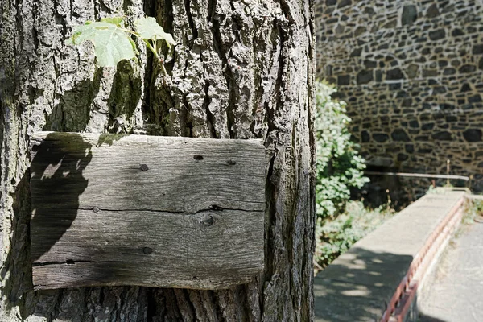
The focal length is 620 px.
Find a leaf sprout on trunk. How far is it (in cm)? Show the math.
Location: (121, 39)
Edges: (68, 39), (175, 43)
Size in the image = sqrt((175 - 68)^2 + (43 - 39)^2) = 107 px
True size ≈ 14.0 cm
Depth = focal length * true size / size in the image = 620 * 14.0 / 107 = 81.1 cm
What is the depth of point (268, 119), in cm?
92.7
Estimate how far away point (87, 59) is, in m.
0.874
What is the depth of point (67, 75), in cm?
86.7
